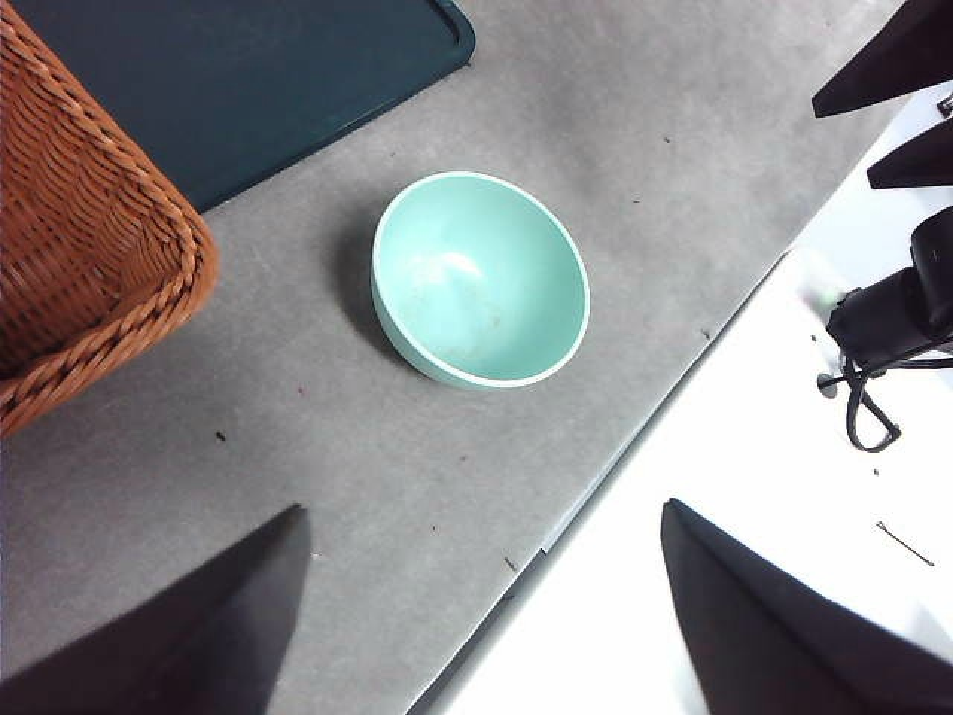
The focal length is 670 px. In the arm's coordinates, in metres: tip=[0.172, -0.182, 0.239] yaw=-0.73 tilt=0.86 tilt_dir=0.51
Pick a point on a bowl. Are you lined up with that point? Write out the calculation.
Bowl: pixel (480, 282)
Where the gripper would land if it went straight down: (321, 619)
Offset right in the image ≈ 0.073 m
Offset up in the image ≈ 0.189 m
Image right, in the arm's axes = (cos(yaw), sin(yaw)) = (cos(-0.73), sin(-0.73)) = (0.745, -0.667)
Image up, in the arm's axes = (-sin(yaw), cos(yaw)) = (0.667, 0.745)
Move = offset right · image right + offset up · image up = 0.073 · (0.745, -0.667) + 0.189 · (0.667, 0.745) = (0.180, 0.092) m
Goal = tip + move = (0.172, -0.182) + (0.180, 0.092) = (0.352, -0.090) m
Distance to move = √(0.180² + 0.092²) = 0.202 m
Lined up (within 0.02 m)? 0.202 ≥ 0.02, so no
